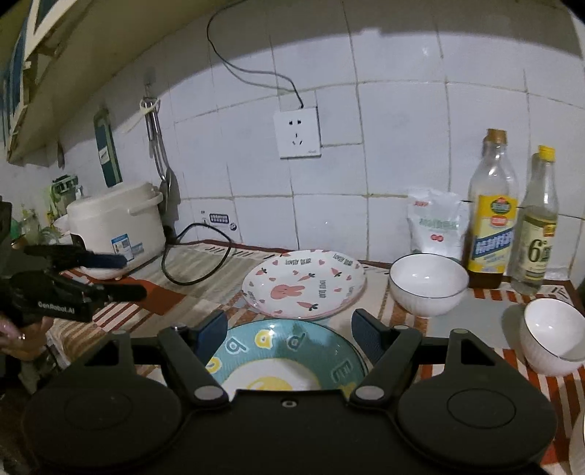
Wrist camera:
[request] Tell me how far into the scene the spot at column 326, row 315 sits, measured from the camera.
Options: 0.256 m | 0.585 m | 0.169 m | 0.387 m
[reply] 0.387 m
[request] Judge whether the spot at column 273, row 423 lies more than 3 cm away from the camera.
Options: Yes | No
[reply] Yes
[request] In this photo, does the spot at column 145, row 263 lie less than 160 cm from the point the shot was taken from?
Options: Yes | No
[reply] Yes
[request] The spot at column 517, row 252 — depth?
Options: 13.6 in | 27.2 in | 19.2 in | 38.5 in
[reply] 13.6 in
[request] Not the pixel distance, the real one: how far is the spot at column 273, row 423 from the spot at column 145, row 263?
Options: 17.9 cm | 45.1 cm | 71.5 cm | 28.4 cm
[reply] 71.5 cm
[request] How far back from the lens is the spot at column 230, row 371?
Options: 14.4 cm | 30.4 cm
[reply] 30.4 cm
